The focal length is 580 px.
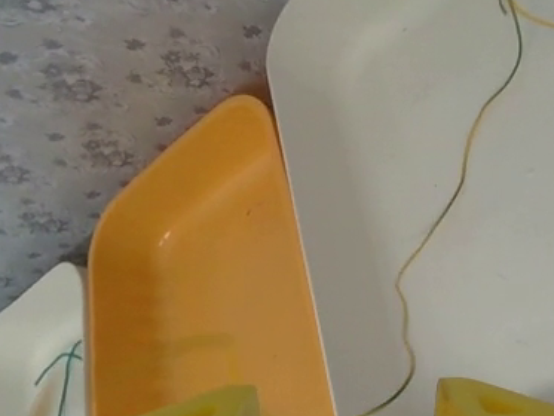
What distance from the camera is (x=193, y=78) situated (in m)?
0.473

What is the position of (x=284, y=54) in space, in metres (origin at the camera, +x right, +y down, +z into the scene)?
(0.006, -0.113, 0.425)

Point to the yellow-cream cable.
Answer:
(465, 152)

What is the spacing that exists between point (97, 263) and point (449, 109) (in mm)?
344

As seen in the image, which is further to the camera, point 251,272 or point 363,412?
point 251,272

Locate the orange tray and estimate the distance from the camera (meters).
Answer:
[205, 263], 0.536 meters

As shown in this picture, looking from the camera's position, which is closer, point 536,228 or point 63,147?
point 536,228

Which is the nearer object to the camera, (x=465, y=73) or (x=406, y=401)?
(x=406, y=401)

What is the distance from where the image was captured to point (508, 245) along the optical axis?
33.4cm

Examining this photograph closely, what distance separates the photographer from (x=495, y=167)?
0.351m

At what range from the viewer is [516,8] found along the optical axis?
364 millimetres

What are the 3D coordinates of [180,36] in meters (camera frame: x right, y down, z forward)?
(-0.071, -0.127, 0.435)

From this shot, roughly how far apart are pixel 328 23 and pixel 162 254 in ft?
0.917

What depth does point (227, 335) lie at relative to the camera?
1.618 ft

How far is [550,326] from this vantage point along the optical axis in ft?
1.003

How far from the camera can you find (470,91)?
0.376m

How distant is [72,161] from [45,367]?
0.305m

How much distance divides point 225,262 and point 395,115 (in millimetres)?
201

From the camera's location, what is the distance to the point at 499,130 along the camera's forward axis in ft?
1.162
